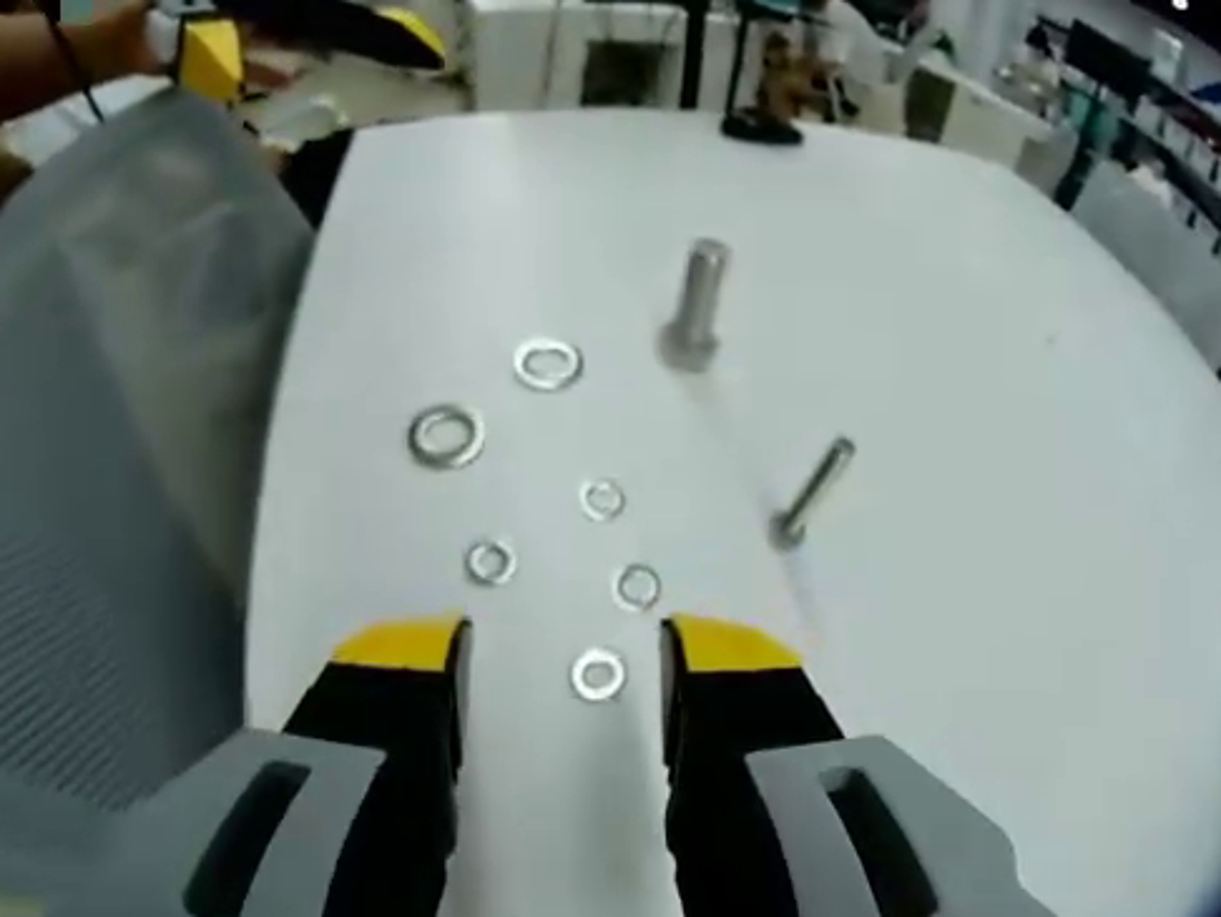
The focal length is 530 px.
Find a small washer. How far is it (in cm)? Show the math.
Pixel: (543, 363)
Edges: (513, 365), (581, 365)
Size in the image = 581 - 513 = 68 px
Real size ≈ 3.5 cm
Distance = focal length · real size / size in the image = 530 · 3.5 / 68 = 27.3 cm
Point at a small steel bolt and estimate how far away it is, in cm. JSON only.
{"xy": [689, 345], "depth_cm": 26.9}
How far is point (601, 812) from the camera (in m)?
0.131
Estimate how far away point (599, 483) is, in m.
0.224
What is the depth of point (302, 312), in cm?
30.6
